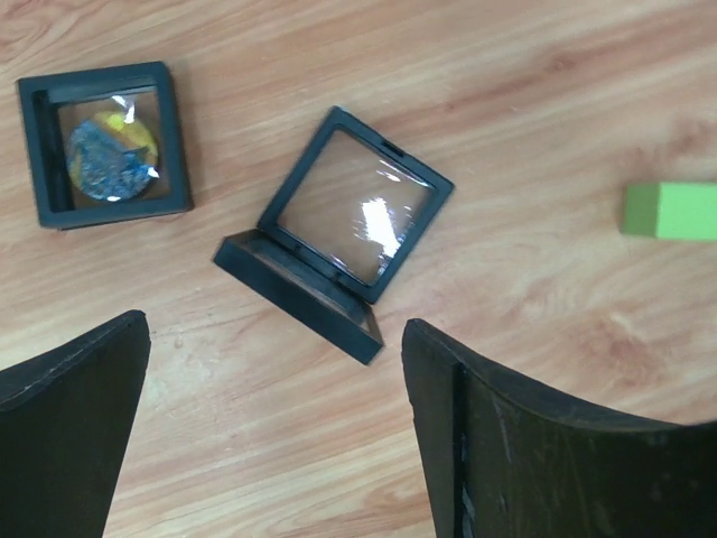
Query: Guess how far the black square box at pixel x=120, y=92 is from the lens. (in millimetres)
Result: 227
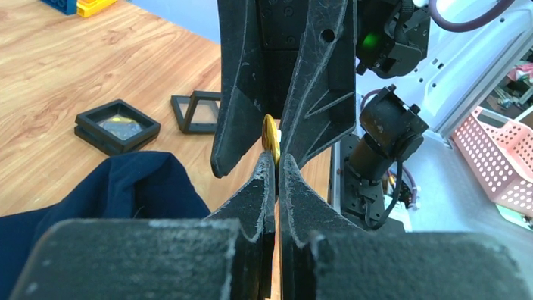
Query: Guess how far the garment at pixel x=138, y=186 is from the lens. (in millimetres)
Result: 250
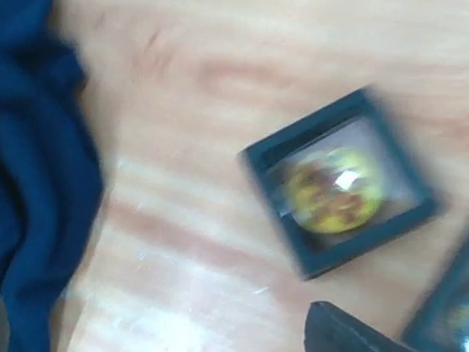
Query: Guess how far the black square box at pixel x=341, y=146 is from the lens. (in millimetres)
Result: 275
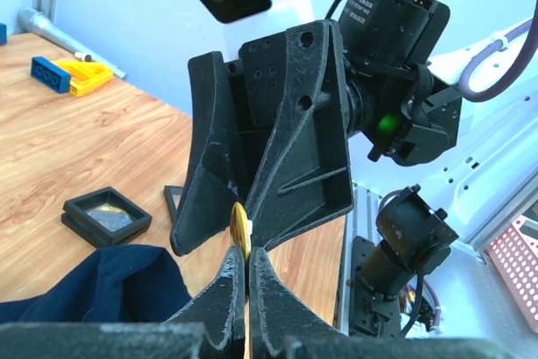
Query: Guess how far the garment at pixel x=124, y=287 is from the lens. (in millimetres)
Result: 266
